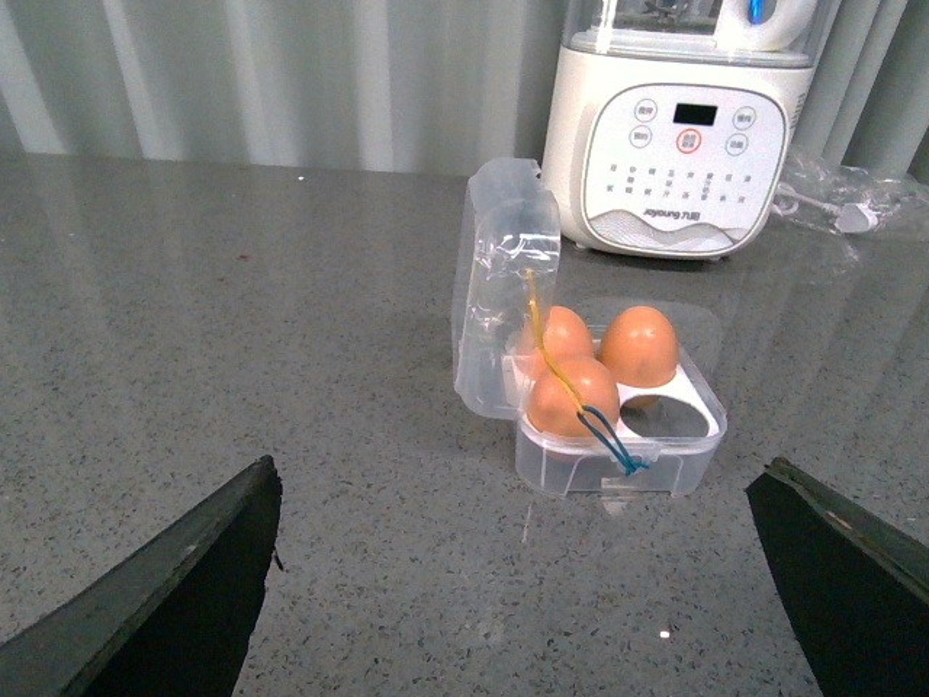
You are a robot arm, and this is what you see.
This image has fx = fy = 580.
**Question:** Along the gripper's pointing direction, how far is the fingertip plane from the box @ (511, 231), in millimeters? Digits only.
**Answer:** 133

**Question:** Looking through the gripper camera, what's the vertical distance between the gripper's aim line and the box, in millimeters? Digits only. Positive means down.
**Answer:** -2

